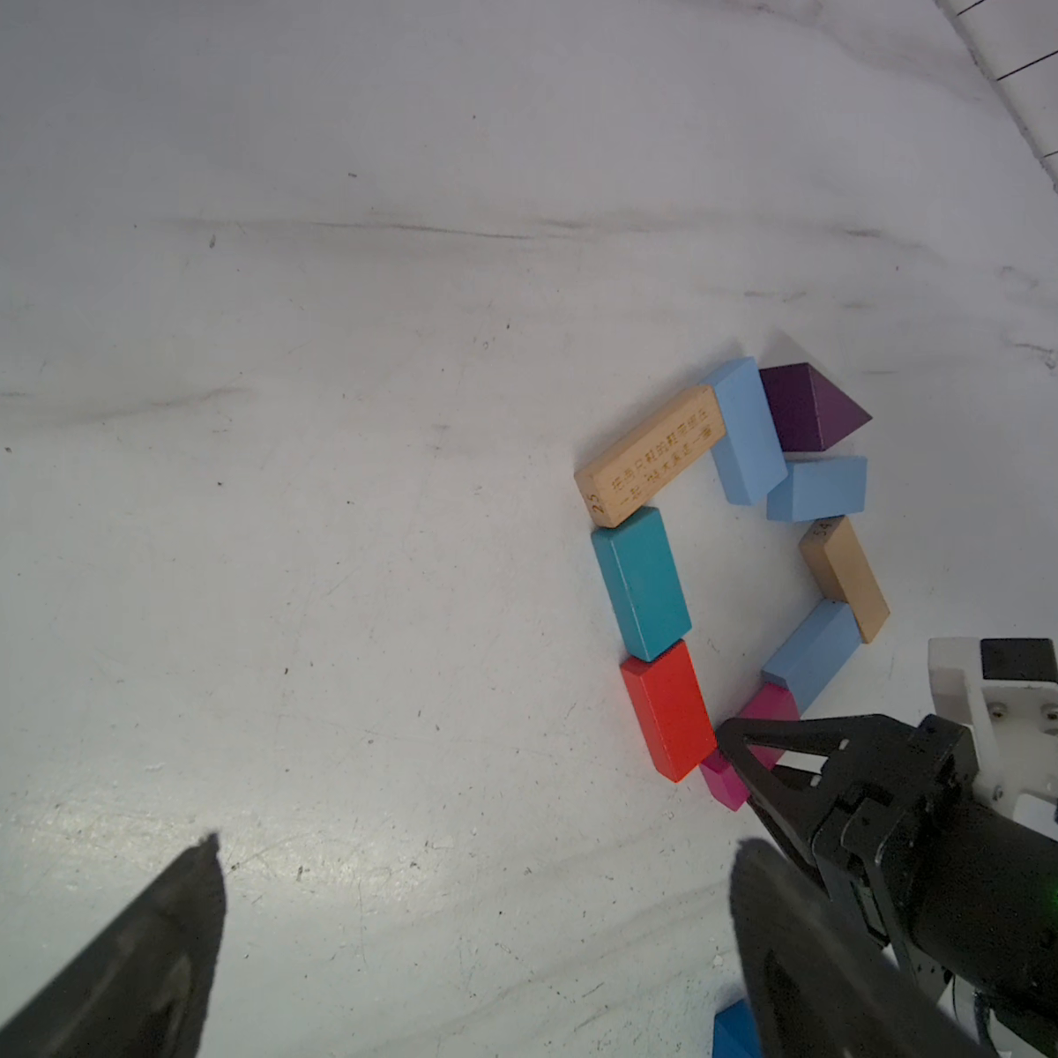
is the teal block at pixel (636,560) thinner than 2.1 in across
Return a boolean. true
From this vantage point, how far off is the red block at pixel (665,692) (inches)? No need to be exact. 11
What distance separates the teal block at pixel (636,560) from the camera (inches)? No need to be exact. 10
